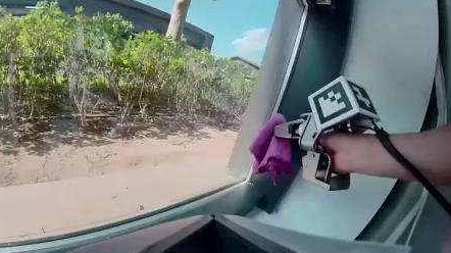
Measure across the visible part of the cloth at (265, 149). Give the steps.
Actual span ≈ 9.1 cm
Edge pixels: (251, 152), (290, 146)
Span in pixels = √((290 − 251)² + (152 − 146)²) = 39 px
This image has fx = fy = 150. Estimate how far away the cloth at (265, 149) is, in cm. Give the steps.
Distance from the camera = focal length × actual span ÷ span in pixels = 150 × 9.1 ÷ 39 = 35.0 cm
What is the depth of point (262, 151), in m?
0.35
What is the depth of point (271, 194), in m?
0.44
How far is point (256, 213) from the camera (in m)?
0.43
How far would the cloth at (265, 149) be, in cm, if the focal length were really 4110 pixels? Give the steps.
Distance from the camera = focal length × actual span ÷ span in pixels = 4110 × 9.1 ÷ 39 = 959.0 cm
